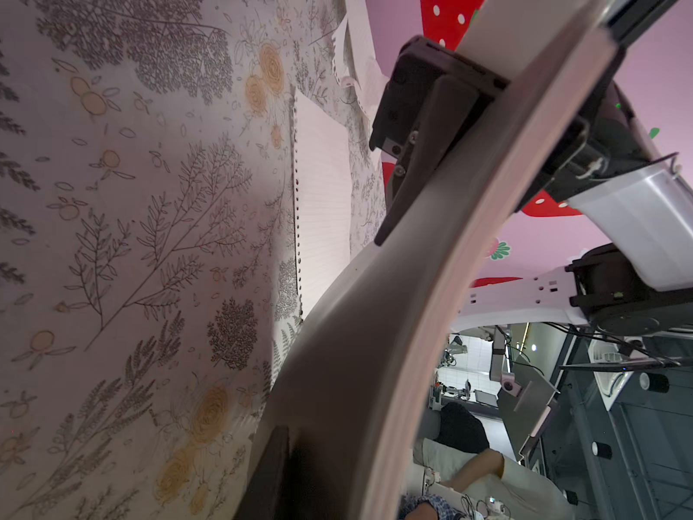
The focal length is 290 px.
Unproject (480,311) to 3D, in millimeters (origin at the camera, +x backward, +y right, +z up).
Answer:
(-487, 211, -79)

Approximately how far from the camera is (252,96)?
0.757 ft

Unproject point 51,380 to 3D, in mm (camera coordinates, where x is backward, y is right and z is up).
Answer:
(-111, -127, -48)

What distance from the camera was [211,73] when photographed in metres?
0.190

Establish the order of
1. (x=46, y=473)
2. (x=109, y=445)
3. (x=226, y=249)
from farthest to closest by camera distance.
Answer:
(x=226, y=249) → (x=109, y=445) → (x=46, y=473)

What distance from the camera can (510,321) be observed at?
0.466 metres

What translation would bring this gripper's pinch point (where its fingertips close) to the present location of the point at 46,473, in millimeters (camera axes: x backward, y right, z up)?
(-16, -119, -32)

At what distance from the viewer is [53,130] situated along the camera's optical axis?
111mm

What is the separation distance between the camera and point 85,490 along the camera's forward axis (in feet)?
0.405

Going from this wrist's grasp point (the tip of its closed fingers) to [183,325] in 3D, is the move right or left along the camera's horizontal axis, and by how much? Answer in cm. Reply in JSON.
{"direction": "left", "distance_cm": 9.4}

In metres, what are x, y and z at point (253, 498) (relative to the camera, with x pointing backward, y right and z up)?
(-0.060, -0.020, -0.049)

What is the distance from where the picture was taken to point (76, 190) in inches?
4.67

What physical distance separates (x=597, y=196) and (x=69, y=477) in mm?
375

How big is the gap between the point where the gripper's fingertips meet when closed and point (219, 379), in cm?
14.3

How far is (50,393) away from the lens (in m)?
0.110

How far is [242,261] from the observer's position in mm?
225

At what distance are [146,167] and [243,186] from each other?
0.258 ft

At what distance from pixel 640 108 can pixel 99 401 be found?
0.799m

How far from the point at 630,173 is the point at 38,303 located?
36.1 centimetres

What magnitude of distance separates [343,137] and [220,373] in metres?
0.329

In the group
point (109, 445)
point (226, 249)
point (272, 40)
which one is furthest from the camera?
point (272, 40)

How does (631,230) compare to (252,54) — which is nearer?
(252,54)

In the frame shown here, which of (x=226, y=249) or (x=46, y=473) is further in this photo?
(x=226, y=249)

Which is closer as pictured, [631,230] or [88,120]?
[88,120]

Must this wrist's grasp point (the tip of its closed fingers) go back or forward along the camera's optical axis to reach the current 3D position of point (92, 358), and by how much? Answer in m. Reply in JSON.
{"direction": "forward", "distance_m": 0.032}

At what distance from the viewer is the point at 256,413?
0.813 feet

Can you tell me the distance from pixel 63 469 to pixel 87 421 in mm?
19
